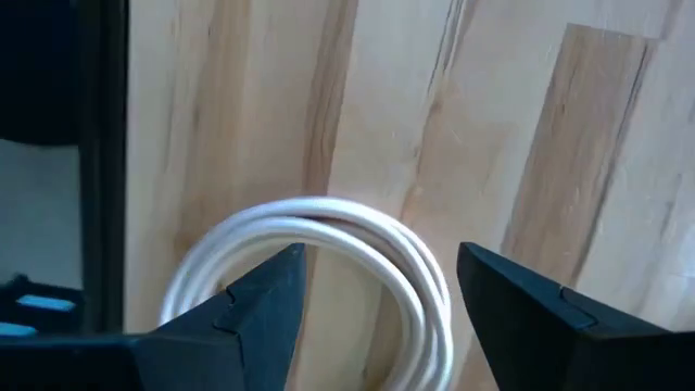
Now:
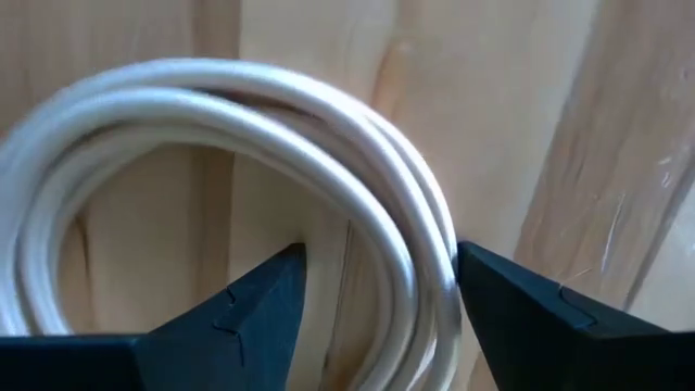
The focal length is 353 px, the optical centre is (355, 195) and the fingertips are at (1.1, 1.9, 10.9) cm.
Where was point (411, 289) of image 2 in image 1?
[421, 321]
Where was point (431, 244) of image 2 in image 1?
[432, 297]
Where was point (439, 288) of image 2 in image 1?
[438, 325]
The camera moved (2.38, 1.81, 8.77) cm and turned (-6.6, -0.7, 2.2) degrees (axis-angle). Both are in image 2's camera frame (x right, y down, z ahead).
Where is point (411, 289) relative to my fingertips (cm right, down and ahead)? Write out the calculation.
In image 1: (421, 321)
Lens distortion: small, but the parallax is too slight for a reliable depth
Depth by eye ≈ 9.5 cm
Right of the camera = (x − centre x) × depth ÷ focal length = (411 − 355) × 9.5 ÷ 353 = 1.5 cm
Down from the camera = (y − centre y) × depth ÷ focal length = (289 − 195) × 9.5 ÷ 353 = 2.5 cm
Offset = (right, down, depth) − fingertips = (1.5, 2.5, 9.5) − (1.1, 1.9, 10.9) = (0.4, 0.6, -1.4) cm
Is that point where the fingertips would close? yes
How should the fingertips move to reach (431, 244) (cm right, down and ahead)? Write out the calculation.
In image 1: (432, 297)
Lens distortion: small, but the parallax is too slight for a reliable depth
Depth by eye ≈ 9.2 cm
Right of the camera = (x − centre x) × depth ÷ focal length = (431 − 355) × 9.2 ÷ 353 = 2.0 cm
Down from the camera = (y − centre y) × depth ÷ focal length = (244 − 195) × 9.2 ÷ 353 = 1.3 cm
Offset = (right, down, depth) − fingertips = (2.0, 1.3, 9.2) − (1.1, 1.9, 10.9) = (0.9, -0.6, -1.7) cm
Is that point where the fingertips would close? maybe
